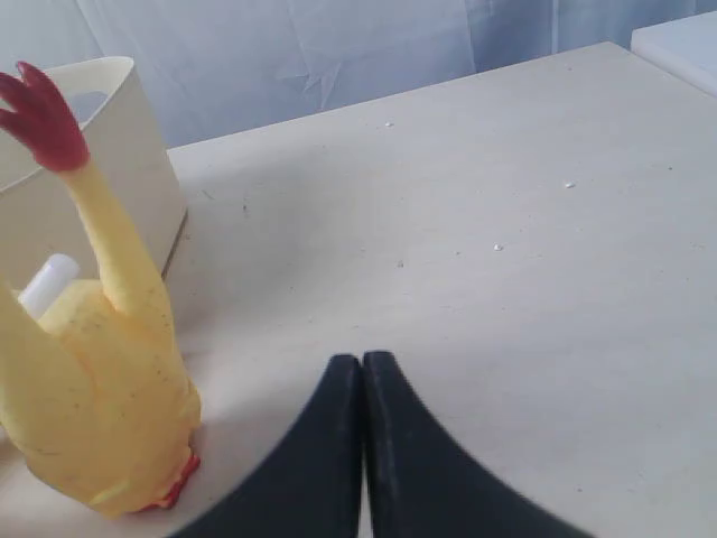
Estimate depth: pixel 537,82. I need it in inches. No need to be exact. 25in
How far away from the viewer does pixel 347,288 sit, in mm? 417mm
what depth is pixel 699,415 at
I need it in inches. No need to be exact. 11in
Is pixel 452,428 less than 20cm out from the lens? No
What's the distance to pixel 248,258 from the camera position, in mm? 468mm
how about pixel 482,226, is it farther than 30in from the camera No
